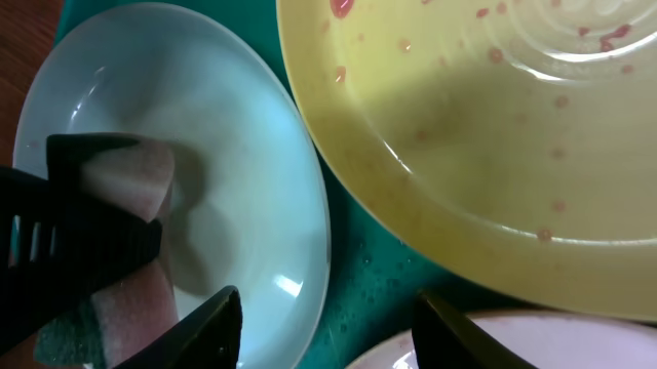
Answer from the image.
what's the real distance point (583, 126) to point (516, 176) 2.4 cm.
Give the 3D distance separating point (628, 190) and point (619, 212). 0.7 cm.
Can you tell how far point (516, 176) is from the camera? 11.2 cm.
